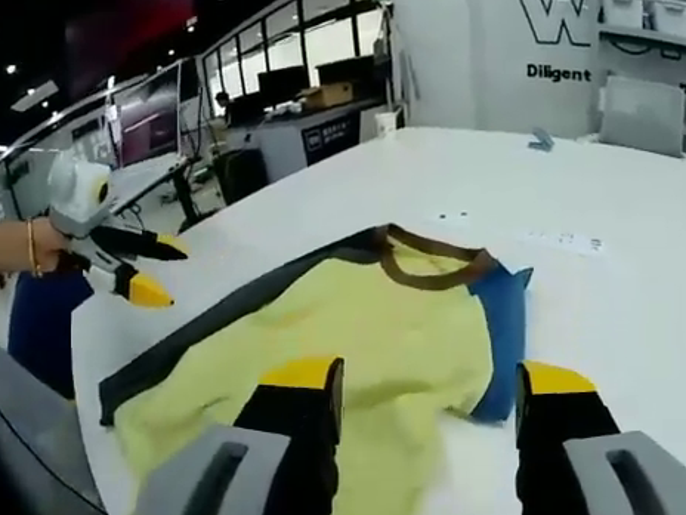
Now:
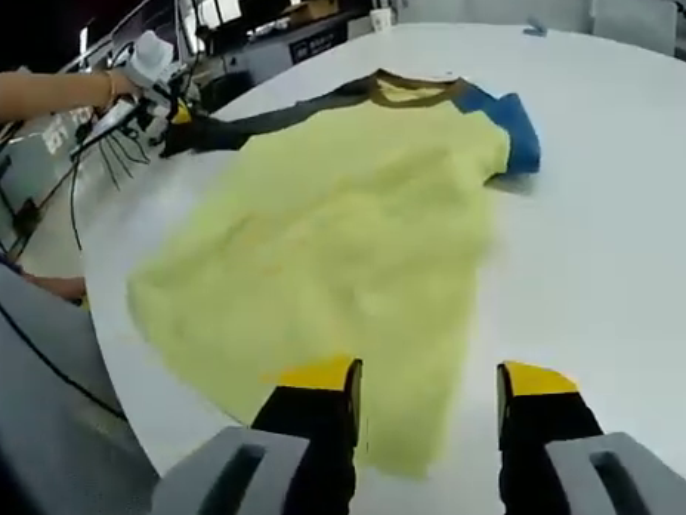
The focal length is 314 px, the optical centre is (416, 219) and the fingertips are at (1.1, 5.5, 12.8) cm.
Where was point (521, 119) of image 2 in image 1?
[514, 320]
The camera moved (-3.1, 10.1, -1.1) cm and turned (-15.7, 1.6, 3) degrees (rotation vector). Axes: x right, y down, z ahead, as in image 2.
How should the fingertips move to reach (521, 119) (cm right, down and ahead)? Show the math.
Match in image 1: (514, 320)
Lens distortion: too large to triangulate
Estimated depth ~ 28.5 cm
Right of the camera ~ 10.3 cm
Down from the camera ~ -9.9 cm
From the fingertips = (right, down, depth) - fingertips = (10.3, -9.9, 28.5) - (1.1, 5.5, 12.8) = (9.2, -15.4, 15.7) cm
Between the fingers? no
